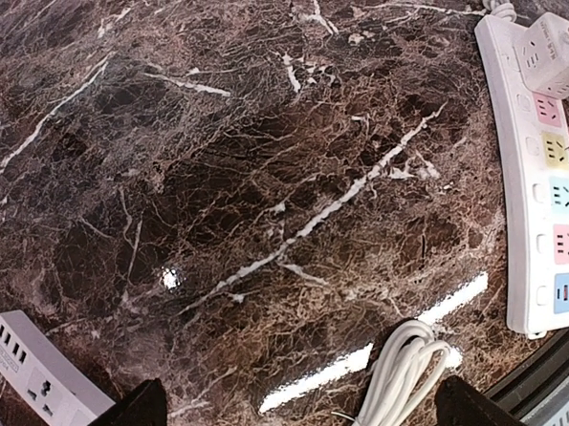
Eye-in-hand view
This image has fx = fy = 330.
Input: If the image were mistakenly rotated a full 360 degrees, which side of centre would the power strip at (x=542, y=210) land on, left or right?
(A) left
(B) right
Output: B
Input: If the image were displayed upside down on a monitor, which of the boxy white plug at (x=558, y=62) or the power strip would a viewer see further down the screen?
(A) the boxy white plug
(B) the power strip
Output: A
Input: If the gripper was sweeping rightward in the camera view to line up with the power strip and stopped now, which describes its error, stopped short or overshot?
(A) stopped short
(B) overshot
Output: A
